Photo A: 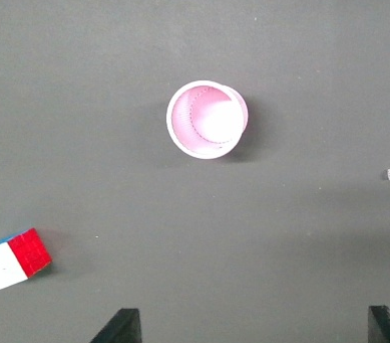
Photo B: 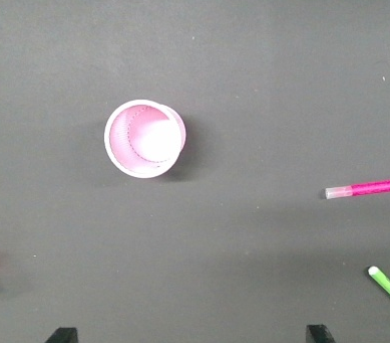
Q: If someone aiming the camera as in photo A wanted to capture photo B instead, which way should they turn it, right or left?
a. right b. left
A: a
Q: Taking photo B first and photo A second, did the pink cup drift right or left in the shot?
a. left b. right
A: b
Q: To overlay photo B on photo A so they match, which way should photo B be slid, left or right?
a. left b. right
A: b
